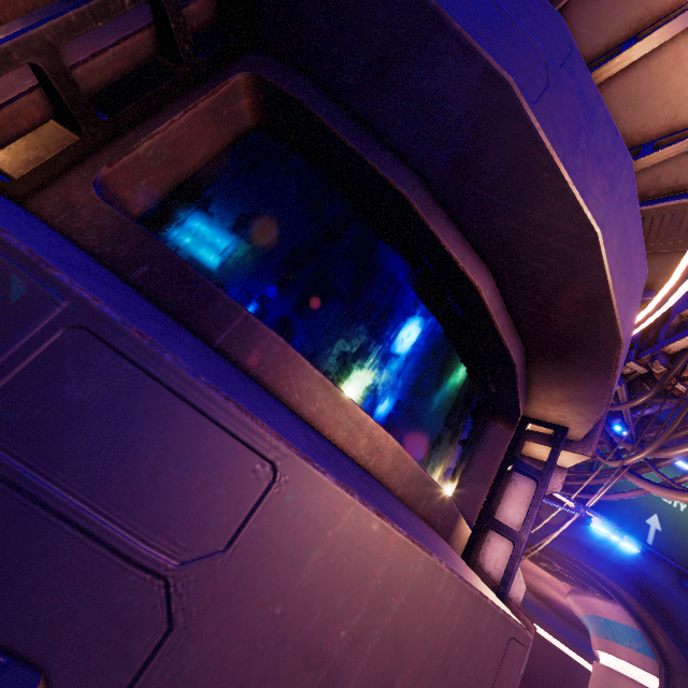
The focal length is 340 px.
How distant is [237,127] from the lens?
1879 mm

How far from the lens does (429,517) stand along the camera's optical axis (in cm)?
190

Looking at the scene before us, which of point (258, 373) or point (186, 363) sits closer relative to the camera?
point (186, 363)

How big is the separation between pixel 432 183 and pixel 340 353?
1.05 metres

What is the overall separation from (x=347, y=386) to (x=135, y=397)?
113 cm

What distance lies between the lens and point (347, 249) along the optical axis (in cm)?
186

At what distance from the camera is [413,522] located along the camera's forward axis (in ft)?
4.23

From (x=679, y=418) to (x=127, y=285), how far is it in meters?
7.93

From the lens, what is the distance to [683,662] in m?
19.7

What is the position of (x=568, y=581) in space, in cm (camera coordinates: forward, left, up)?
(2703, -1761, -1863)

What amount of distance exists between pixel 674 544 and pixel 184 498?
28.3 metres

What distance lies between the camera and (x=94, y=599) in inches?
25.9

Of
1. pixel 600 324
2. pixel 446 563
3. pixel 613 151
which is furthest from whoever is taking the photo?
pixel 600 324

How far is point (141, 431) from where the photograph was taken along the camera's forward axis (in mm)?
741

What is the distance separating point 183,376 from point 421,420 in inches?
62.8

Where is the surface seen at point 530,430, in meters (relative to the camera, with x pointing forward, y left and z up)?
(3.39, -1.84, -0.85)

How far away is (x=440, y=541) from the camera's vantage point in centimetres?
163

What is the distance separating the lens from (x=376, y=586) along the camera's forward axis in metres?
0.95

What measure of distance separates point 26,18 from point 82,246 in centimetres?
70

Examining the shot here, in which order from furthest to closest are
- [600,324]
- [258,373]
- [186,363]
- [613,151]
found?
[600,324] > [613,151] > [258,373] > [186,363]

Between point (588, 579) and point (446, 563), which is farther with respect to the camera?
point (588, 579)

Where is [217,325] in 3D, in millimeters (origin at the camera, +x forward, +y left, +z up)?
(1355, 498, 74)

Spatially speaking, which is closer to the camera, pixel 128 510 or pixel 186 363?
pixel 128 510
